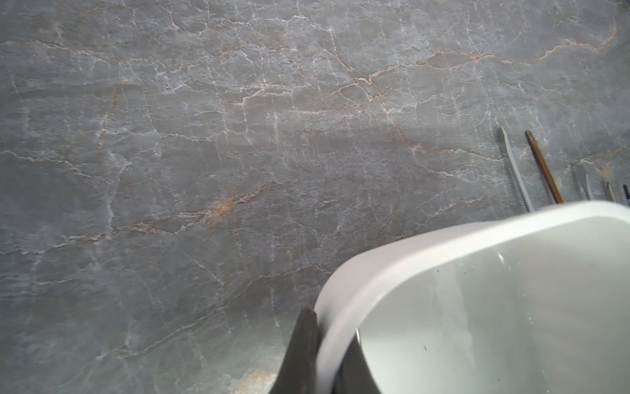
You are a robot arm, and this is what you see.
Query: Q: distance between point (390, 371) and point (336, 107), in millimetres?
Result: 183 mm
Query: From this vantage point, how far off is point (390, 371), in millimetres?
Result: 150 mm
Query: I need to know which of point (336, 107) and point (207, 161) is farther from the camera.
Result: point (336, 107)
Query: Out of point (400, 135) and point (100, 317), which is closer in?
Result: point (100, 317)
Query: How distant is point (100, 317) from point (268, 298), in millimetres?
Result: 91 mm
